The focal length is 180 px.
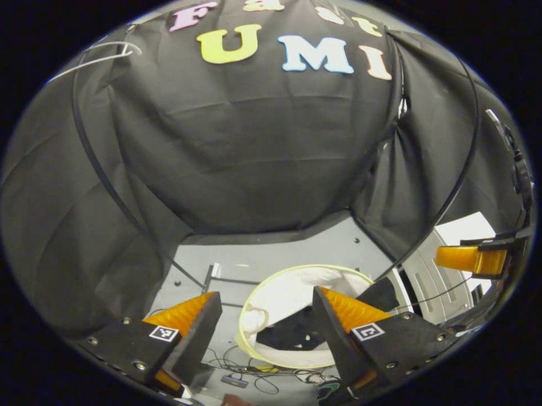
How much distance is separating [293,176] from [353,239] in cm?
70.8

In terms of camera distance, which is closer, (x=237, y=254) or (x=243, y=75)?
(x=243, y=75)

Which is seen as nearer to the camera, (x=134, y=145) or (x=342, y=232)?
(x=134, y=145)

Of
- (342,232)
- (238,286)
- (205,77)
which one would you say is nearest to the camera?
(205,77)

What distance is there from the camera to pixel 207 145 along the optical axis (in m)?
0.768

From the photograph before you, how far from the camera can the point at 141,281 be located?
0.721m

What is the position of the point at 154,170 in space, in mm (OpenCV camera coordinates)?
(-626, -206, 816)

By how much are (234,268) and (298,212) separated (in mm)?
537

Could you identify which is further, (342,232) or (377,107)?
(342,232)

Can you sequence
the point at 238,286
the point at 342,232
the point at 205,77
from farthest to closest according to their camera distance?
the point at 342,232
the point at 238,286
the point at 205,77

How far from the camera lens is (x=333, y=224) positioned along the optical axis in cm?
126.1

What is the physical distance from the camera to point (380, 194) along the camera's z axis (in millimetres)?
973

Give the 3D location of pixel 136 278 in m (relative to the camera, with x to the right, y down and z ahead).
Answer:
(-0.727, 0.466, 0.690)

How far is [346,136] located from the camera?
756 millimetres

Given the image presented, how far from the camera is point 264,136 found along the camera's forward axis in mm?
763

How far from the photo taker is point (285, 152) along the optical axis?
31.83 inches

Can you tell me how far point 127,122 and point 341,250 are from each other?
5.049ft

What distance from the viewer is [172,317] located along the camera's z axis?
2.99 inches

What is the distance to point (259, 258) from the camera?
1.027 meters

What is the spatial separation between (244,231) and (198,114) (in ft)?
2.786

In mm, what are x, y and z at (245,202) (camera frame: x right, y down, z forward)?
(-141, -2, 1002)

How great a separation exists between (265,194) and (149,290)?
3.129 ft

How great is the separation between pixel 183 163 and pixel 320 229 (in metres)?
0.994
